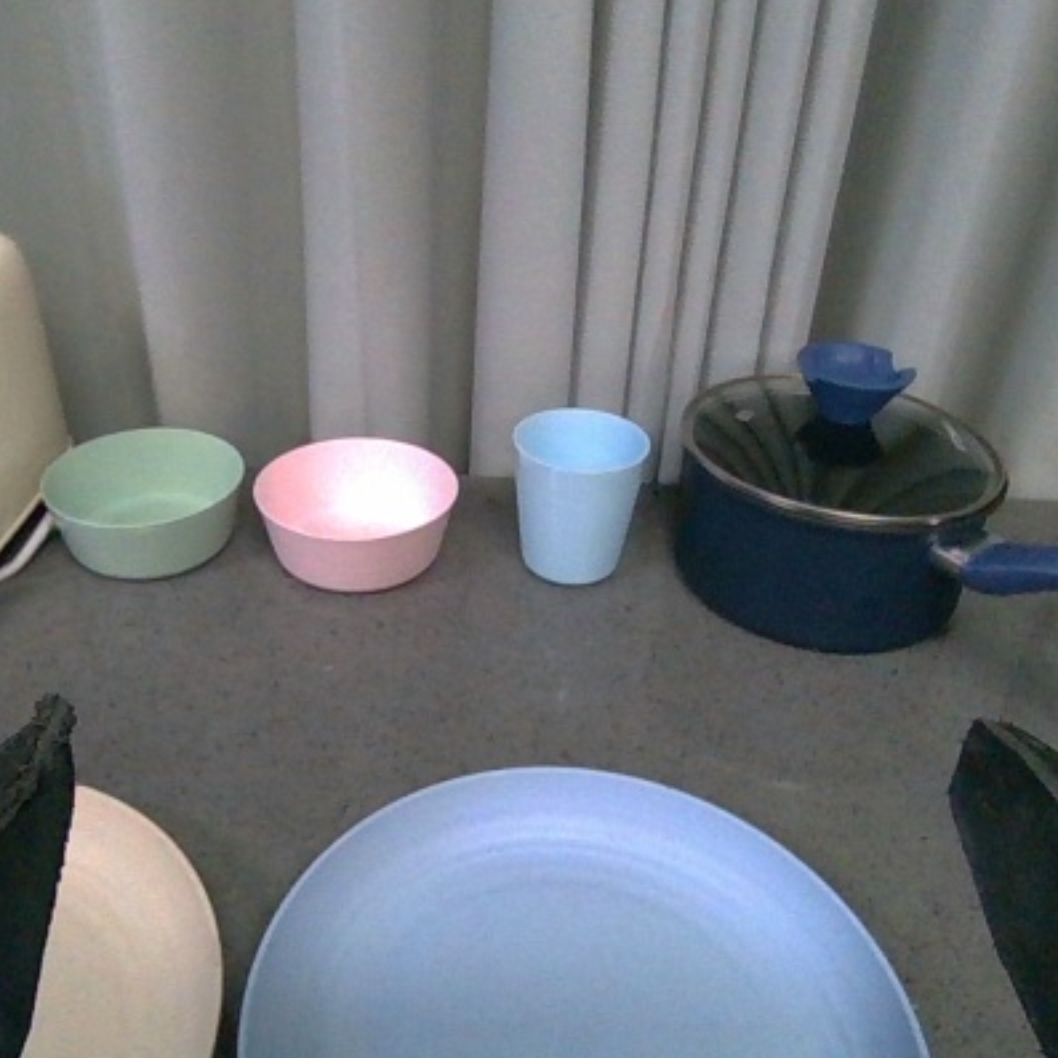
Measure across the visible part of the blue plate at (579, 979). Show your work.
Actual span ≈ 21.4 cm
Edge pixels: (259, 952), (883, 952)
Span in the image = 883 - 259 = 624 px
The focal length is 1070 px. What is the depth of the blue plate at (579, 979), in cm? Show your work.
Distance = focal length * actual span / span in the image = 1070 * 21.4 / 624 = 36.7 cm
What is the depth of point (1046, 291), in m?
0.638
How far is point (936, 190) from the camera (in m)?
0.599
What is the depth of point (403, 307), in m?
0.640
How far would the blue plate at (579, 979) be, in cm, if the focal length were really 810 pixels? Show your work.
Distance = focal length * actual span / span in the image = 810 * 21.4 / 624 = 27.8 cm
